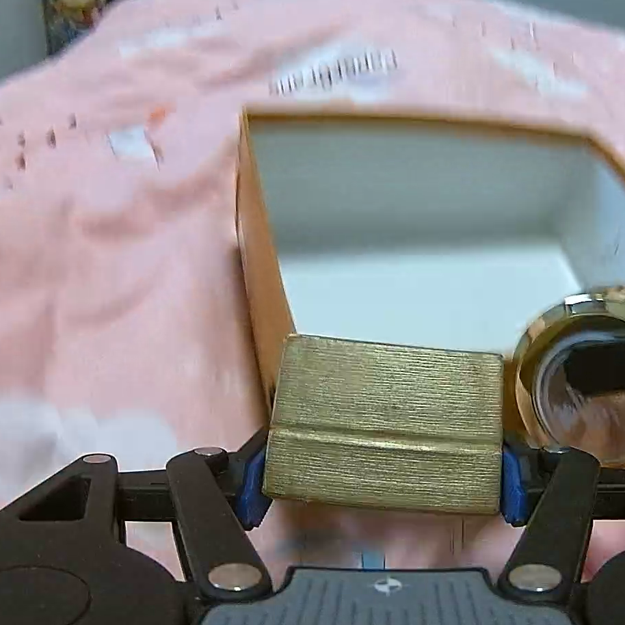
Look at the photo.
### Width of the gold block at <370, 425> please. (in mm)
Approximately 55 millimetres.

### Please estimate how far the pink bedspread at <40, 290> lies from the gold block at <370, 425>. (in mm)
Approximately 260 millimetres.

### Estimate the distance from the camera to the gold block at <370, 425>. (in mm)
Approximately 117 millimetres.

